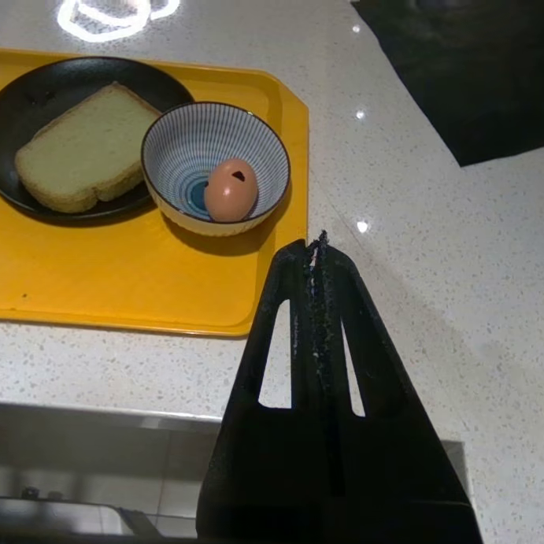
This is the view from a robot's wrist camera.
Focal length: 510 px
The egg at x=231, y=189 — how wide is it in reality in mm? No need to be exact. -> approx. 38 millimeters
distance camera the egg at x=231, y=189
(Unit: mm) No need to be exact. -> approx. 363 millimeters
